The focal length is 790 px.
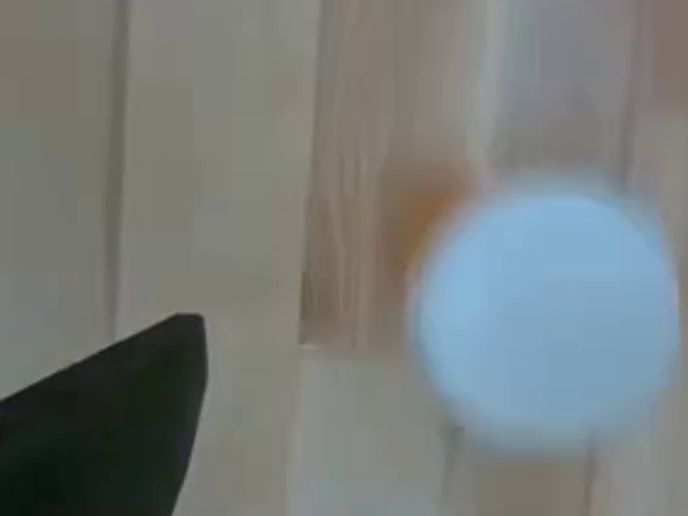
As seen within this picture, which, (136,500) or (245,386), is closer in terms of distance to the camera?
(136,500)

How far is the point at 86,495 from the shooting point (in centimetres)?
7.7

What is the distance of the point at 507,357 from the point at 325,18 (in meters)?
0.094

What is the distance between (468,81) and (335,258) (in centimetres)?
5.3

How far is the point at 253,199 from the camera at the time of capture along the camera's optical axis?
0.614ft

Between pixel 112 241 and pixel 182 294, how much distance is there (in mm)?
21

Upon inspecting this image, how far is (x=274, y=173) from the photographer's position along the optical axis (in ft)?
0.611

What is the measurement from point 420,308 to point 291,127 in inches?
2.88

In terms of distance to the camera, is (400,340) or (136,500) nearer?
(136,500)

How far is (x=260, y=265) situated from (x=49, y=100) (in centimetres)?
6.1

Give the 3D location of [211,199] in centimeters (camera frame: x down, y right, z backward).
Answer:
(-1.4, -3.1, -18.7)

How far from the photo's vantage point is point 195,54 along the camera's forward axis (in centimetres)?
18.0

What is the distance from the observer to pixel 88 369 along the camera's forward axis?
0.088 metres

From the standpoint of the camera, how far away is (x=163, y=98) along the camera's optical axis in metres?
0.182

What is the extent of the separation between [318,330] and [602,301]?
0.084 metres

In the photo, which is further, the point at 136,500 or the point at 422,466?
the point at 422,466

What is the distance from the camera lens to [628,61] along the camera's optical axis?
184 millimetres

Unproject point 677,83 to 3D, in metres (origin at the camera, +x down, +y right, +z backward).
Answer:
(-0.043, 0.081, -0.185)

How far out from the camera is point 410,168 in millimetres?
187

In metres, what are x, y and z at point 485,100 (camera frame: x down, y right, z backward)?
(-0.038, 0.034, -0.184)

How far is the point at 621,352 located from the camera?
0.418ft
